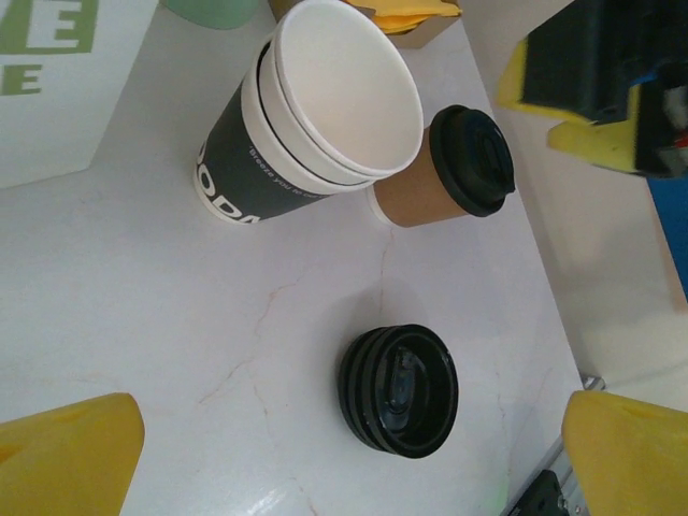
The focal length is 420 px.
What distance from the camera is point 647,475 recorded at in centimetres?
6.9

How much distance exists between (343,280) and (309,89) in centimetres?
17.6

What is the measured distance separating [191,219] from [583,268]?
0.546 meters

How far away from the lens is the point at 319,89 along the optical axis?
196 mm

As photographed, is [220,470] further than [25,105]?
Yes

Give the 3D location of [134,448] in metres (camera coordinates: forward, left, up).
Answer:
(0.093, 0.046, -0.042)

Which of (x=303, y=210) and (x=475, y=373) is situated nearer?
(x=303, y=210)

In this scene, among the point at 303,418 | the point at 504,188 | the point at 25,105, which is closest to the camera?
the point at 25,105

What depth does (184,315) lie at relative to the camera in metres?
0.253

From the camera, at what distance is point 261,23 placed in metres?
0.344

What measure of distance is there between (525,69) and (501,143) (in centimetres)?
11.0

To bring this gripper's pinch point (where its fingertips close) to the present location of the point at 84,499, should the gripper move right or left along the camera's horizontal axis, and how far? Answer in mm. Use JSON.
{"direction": "left", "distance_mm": 49}

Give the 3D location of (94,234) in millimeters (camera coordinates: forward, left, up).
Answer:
(232, 138, 12)

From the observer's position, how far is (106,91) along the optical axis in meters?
0.166

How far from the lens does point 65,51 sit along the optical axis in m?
0.134

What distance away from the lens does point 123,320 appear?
0.232 meters

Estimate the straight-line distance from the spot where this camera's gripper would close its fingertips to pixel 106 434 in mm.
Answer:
50

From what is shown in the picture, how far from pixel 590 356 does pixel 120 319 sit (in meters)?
0.628

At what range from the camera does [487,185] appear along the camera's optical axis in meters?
0.302

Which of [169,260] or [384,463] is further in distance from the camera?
[384,463]

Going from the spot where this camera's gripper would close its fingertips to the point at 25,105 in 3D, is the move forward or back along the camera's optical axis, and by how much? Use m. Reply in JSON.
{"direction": "forward", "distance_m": 0.056}

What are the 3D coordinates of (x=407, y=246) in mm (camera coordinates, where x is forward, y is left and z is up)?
(397, -59, 10)

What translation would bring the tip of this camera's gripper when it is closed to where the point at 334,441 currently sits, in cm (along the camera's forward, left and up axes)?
(20.7, 0.9, -9.6)

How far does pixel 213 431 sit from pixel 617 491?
0.222m

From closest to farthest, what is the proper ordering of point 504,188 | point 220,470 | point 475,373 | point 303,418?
point 220,470 < point 303,418 < point 504,188 < point 475,373

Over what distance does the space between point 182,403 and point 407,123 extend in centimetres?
20.1

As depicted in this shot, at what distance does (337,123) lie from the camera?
0.668 feet
